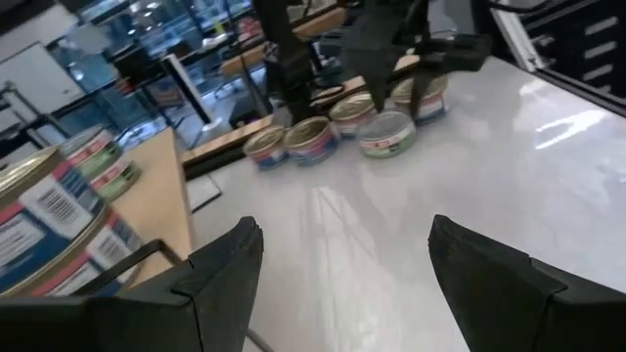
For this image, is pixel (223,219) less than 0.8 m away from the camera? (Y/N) Y
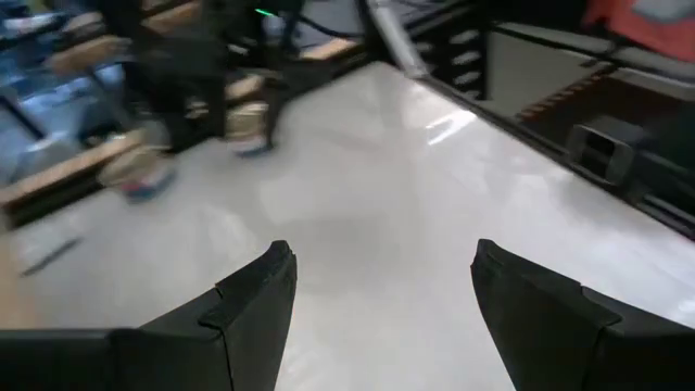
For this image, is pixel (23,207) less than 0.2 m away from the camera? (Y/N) N
